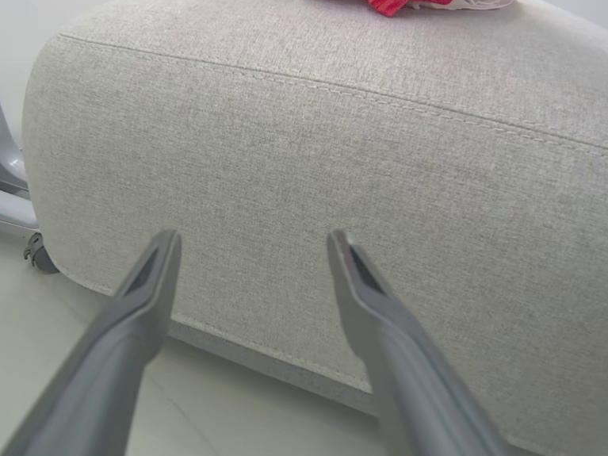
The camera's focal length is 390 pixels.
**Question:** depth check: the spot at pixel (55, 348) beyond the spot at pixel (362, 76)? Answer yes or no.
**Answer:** yes

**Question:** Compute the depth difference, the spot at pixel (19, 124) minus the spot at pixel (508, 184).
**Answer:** Depth difference is 34.2 centimeters.

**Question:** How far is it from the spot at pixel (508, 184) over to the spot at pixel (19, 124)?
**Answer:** About 66.1 centimeters apart.

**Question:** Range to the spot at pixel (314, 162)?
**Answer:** Approximately 22.5 centimeters.

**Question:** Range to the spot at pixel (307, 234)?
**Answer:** 24.5 centimeters.

